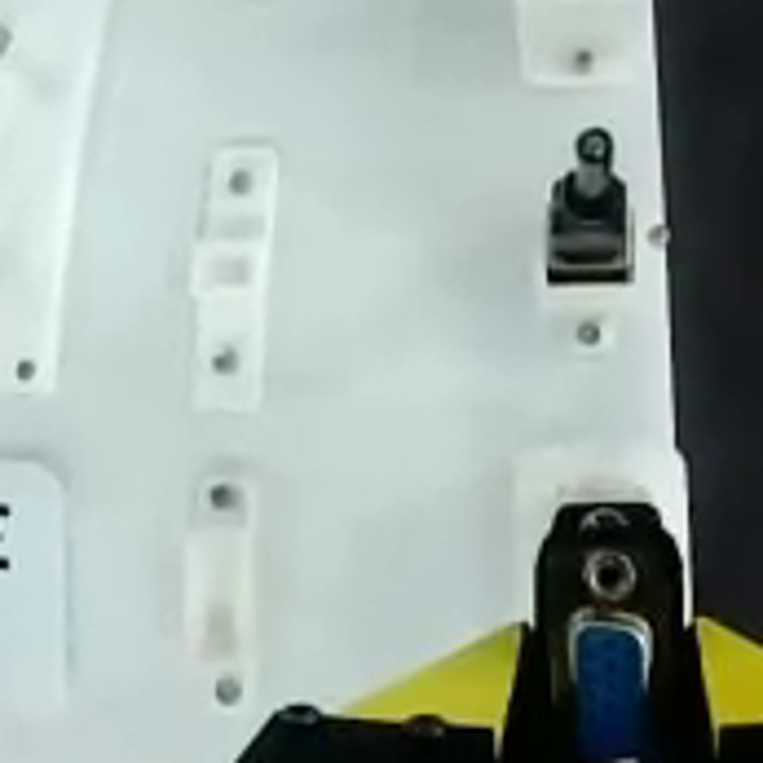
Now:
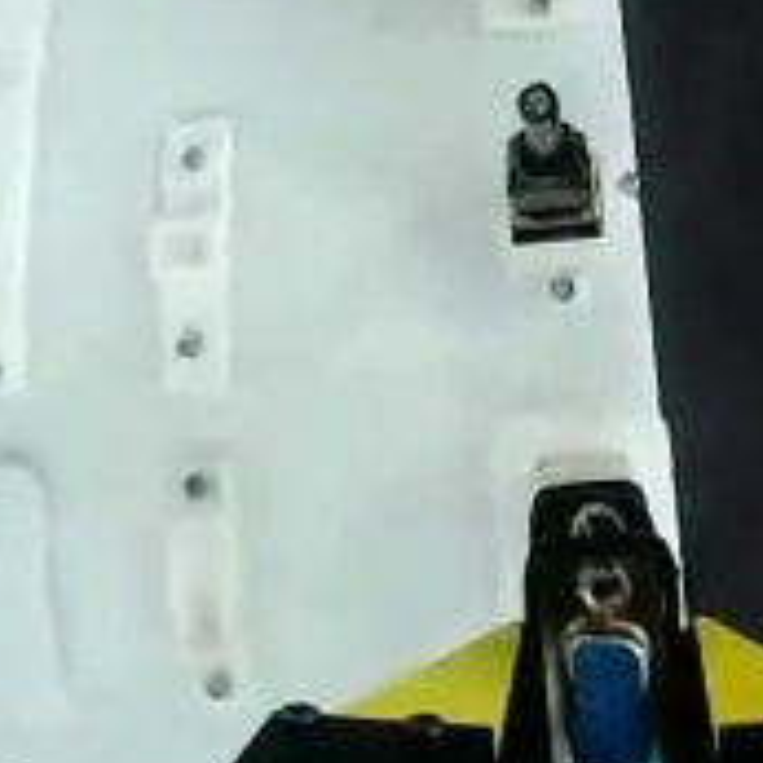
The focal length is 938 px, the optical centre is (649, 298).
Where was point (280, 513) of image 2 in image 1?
[302, 528]
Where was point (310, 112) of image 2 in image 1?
[356, 149]
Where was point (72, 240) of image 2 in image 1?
[114, 251]
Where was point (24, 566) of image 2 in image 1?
[41, 563]
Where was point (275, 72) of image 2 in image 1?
[324, 108]
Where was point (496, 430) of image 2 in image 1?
[519, 458]
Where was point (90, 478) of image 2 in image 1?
[116, 482]
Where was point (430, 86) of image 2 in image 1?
[470, 133]
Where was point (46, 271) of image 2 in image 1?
[86, 279]
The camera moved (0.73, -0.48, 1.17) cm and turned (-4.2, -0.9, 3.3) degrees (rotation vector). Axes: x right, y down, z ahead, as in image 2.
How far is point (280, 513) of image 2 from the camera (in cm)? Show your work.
Match in image 1: (302, 528)
Lens distortion: too large to triangulate
Estimated depth: about 17.4 cm
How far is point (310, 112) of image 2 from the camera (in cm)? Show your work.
Match in image 1: (356, 149)
Lens distortion: too large to triangulate
Estimated depth: about 18.7 cm
